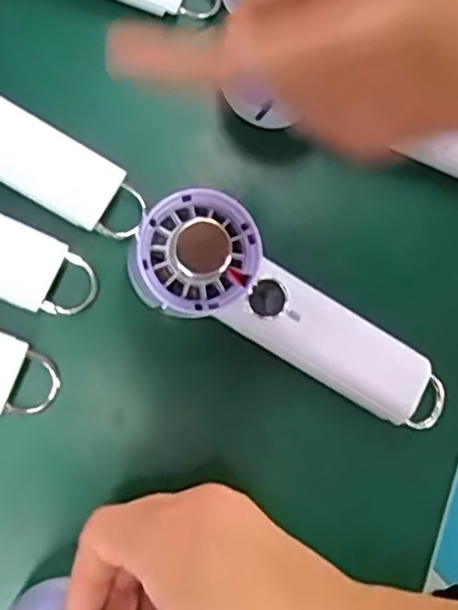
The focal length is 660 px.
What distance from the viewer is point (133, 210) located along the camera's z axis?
39.1 centimetres

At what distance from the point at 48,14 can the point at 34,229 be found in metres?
0.138

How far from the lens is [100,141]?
38.2 centimetres

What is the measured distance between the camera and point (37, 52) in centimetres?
38.2

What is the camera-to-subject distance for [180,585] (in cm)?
26.7

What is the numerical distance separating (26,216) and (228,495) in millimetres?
190

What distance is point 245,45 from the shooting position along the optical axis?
0.740 feet

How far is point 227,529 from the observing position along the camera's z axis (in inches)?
11.01

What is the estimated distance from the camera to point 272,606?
26.1 centimetres

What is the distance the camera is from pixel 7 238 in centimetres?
37.8

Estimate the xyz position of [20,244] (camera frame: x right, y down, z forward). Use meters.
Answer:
(-0.120, -0.036, 0.379)

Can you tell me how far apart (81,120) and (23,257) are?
3.42 inches

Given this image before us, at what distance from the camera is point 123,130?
0.384 meters

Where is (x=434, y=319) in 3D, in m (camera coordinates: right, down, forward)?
(0.130, 0.006, 0.432)

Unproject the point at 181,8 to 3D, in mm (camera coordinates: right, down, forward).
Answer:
(-31, -190, 399)
